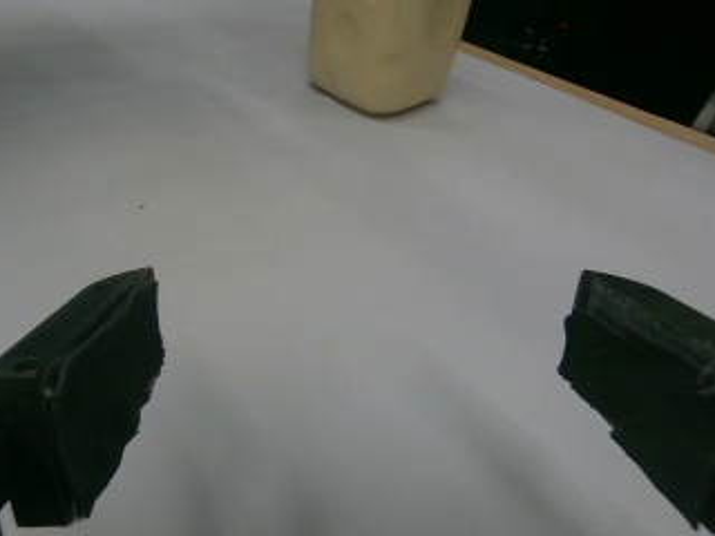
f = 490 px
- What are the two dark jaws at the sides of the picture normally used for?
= Gripping and holding objects
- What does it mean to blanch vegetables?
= Boil briefly, then cool in ice water
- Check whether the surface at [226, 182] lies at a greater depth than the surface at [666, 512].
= yes
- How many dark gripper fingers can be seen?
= Two
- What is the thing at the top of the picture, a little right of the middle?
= It is the lower part of a pale yellow, cup-like object with dimples in its sides.
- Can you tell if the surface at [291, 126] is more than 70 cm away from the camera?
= no
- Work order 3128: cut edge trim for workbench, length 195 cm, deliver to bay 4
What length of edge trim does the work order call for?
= 195 cm
